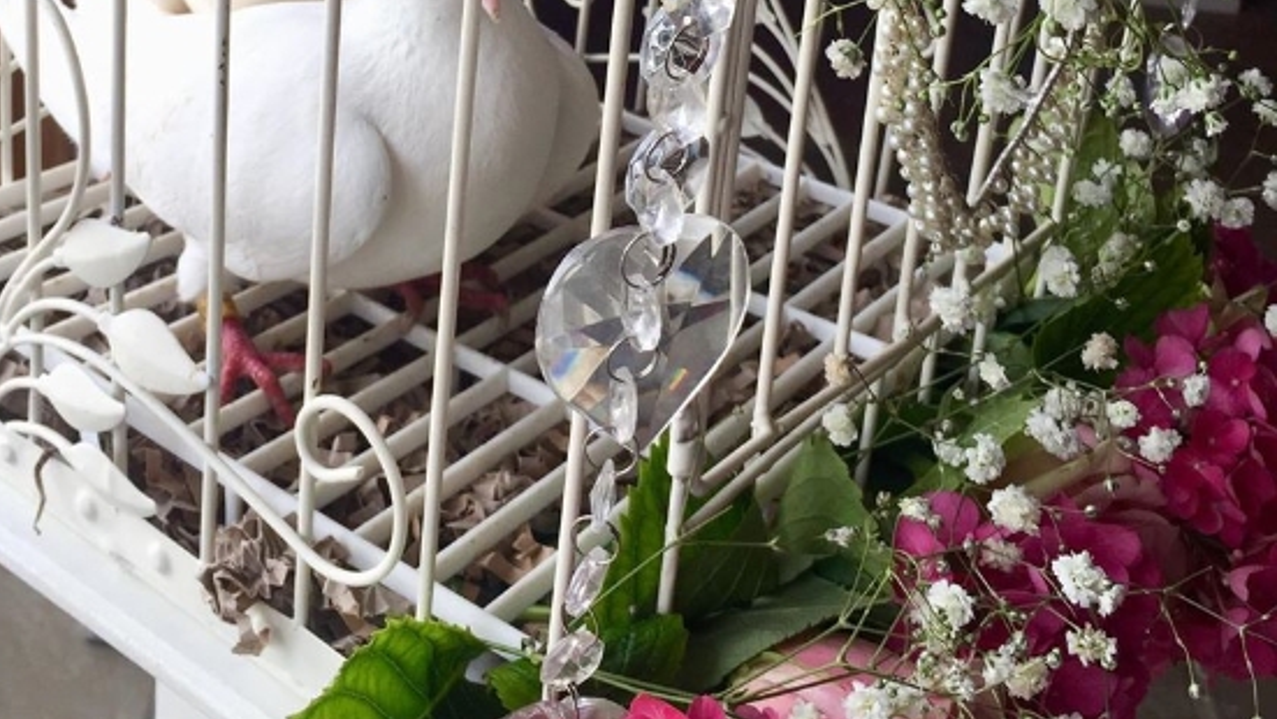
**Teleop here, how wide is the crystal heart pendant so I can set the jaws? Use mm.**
Probably around 40 millimetres.

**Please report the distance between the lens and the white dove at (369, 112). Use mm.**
The white dove at (369, 112) sits about 691 millimetres away.

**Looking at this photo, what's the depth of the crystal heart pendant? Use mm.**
Its depth is about 533 millimetres.

